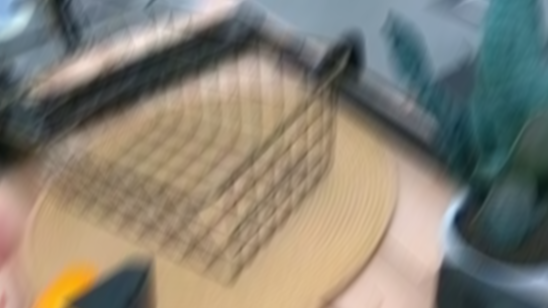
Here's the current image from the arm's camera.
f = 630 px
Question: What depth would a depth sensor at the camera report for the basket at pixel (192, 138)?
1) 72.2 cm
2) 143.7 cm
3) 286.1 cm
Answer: 1

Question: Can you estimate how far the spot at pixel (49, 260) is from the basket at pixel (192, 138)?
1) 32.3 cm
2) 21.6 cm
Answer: 2

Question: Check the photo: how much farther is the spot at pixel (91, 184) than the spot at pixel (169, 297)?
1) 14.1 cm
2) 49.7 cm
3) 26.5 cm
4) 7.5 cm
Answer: 1

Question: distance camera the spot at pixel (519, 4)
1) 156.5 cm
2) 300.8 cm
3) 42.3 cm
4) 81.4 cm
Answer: 3

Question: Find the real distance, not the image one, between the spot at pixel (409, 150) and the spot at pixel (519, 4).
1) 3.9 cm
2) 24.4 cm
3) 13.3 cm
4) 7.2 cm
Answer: 2

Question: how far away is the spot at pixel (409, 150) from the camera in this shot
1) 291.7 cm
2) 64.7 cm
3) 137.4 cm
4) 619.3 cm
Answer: 2

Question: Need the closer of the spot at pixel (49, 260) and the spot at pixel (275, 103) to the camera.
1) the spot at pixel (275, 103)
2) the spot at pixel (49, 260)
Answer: 2

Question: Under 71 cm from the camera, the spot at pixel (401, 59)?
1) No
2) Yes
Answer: 2

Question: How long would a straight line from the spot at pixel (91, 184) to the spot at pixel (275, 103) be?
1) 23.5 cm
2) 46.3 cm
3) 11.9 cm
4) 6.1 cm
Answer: 1

